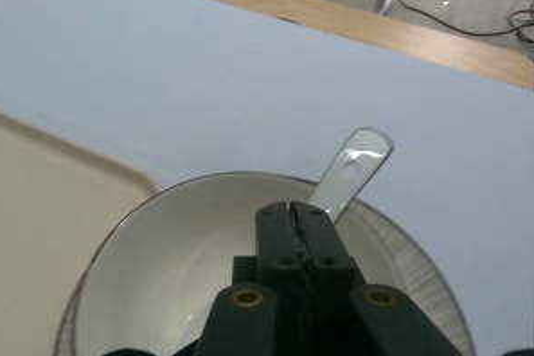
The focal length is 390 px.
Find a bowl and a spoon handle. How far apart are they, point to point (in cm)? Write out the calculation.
Bowl: at (171, 258), depth ≈ 17.4 cm
Spoon handle: at (355, 168), depth ≈ 15.8 cm
Difference across the image ≈ 8.7 cm
Depth difference = 17.4 - 15.8 = 1.6 cm
Distance = sqrt(difference across the image^2 + depth difference^2) = sqrt(8.7^2 + 1.6^2) = 8.8 cm
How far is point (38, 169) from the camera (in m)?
0.256
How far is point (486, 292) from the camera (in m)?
0.223
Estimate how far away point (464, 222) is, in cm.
25.0
